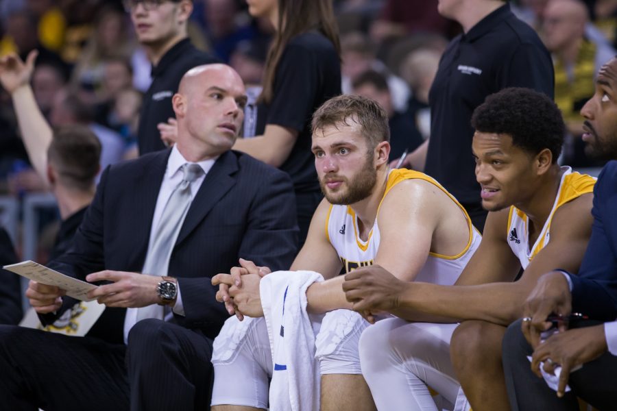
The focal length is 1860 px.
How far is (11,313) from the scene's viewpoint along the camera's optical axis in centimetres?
945

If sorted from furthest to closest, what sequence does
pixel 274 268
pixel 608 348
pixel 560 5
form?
pixel 560 5
pixel 274 268
pixel 608 348

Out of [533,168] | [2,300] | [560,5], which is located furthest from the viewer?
[560,5]

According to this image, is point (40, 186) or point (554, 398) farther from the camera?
point (40, 186)

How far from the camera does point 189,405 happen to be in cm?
718

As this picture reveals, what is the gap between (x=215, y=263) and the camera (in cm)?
823

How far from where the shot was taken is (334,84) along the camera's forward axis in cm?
931

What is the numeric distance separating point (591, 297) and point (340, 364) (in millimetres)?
1249

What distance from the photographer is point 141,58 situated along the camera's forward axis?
19.4 metres

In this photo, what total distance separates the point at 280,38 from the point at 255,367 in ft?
8.38

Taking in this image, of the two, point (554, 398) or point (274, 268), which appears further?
point (274, 268)

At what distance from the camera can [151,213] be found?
27.9ft

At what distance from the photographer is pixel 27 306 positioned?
1335 centimetres

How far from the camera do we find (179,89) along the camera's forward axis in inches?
364

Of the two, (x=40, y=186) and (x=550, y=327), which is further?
(x=40, y=186)

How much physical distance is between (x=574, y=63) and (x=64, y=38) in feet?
32.4

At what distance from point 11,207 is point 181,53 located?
4.23 metres

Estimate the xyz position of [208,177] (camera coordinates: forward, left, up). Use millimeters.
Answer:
(8516, 459, 127)

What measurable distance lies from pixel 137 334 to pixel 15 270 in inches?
21.0

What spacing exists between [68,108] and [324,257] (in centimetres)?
820

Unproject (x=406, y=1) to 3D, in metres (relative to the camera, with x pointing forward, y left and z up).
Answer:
(18.14, -0.95, 1.99)

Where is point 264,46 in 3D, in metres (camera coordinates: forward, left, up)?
(18.16, 0.42, 1.55)

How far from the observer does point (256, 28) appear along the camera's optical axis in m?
19.8
